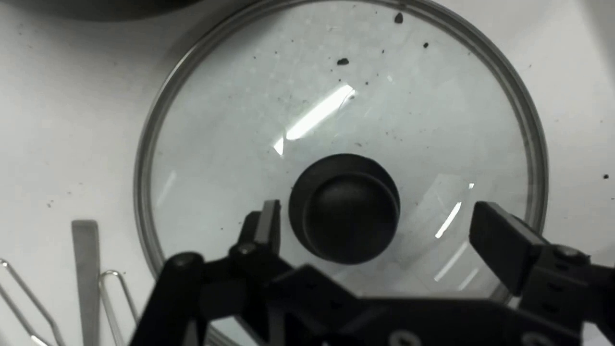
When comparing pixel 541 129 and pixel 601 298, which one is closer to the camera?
pixel 601 298

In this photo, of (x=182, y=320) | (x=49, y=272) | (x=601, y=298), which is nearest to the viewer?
(x=182, y=320)

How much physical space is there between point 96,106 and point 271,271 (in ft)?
0.61

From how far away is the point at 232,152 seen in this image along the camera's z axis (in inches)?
8.90

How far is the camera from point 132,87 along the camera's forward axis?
22.1cm

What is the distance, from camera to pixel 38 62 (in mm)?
219

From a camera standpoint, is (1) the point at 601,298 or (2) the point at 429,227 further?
(2) the point at 429,227

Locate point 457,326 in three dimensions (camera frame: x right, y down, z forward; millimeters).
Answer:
(37, 37, 87)

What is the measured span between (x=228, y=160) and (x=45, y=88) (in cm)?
12.2

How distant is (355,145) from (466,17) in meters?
0.10

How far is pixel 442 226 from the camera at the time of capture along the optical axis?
0.23 meters

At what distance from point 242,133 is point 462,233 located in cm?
15.8

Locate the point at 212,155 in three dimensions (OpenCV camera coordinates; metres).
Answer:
(-0.062, -0.012, 0.226)

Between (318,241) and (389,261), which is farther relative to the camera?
(389,261)

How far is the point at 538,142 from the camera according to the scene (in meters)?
0.22

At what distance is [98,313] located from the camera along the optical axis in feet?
0.79

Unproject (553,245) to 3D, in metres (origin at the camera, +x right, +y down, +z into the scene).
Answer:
(0.084, 0.024, 0.121)

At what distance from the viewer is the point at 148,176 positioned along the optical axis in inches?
8.95

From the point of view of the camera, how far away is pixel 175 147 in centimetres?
22.6

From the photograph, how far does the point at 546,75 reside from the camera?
22.0 cm

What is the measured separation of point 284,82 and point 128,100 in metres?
0.10

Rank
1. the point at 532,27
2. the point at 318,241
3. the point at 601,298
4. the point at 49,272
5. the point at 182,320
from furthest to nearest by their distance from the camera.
the point at 49,272
the point at 532,27
the point at 318,241
the point at 601,298
the point at 182,320

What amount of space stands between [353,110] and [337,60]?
32 mm
